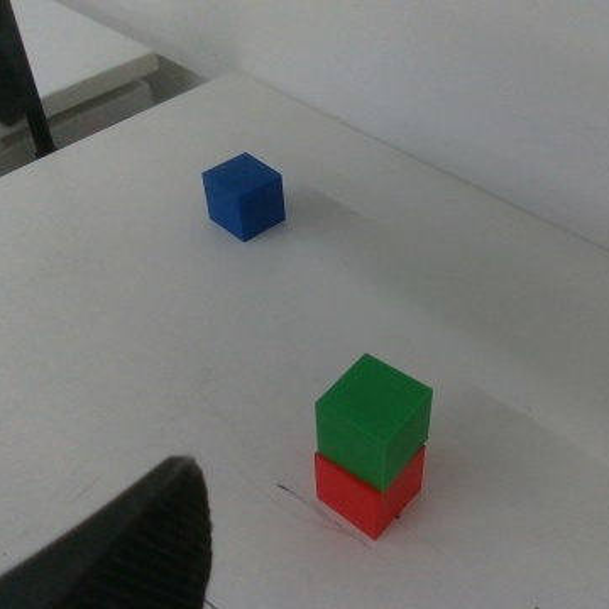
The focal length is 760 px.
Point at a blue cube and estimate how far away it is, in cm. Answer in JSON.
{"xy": [244, 185], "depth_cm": 65.2}
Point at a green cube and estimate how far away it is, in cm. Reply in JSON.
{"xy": [373, 411], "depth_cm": 43.1}
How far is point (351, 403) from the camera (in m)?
0.434
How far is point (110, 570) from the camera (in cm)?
8.1
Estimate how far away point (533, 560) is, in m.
0.486
